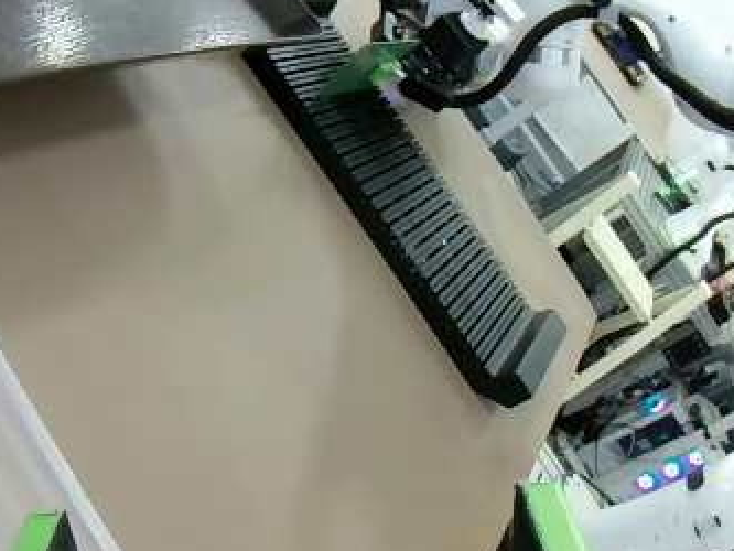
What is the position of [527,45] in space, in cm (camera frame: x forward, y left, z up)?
(84.8, -18.1, 25.2)

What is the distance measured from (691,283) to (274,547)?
212.7 cm

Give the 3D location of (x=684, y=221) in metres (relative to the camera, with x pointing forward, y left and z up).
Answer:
(2.663, -1.120, 0.190)

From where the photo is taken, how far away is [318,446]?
0.549 meters

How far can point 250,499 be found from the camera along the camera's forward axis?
476 millimetres

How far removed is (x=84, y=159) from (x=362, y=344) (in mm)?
269

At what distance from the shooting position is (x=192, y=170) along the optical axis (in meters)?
0.601

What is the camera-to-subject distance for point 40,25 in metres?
0.430

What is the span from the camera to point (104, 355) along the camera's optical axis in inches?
17.52

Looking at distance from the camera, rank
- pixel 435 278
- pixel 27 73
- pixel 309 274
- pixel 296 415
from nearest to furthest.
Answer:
pixel 27 73 → pixel 296 415 → pixel 309 274 → pixel 435 278

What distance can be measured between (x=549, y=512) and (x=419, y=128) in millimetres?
866

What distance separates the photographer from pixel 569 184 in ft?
8.651

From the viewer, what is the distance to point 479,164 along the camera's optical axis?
1.057 m

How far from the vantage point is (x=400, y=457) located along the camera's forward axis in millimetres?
616

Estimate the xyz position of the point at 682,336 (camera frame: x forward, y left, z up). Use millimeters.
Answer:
(2731, -1141, -211)

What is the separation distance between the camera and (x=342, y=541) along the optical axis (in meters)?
0.519

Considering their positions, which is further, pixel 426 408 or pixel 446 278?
pixel 446 278

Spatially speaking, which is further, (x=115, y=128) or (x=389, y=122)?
(x=389, y=122)

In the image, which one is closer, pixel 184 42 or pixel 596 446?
pixel 184 42

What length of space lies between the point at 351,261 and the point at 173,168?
0.192 m

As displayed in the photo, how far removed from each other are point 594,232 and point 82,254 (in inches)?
75.74

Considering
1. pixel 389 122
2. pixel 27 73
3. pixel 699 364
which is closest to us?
pixel 27 73

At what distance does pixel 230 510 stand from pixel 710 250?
257.4 centimetres
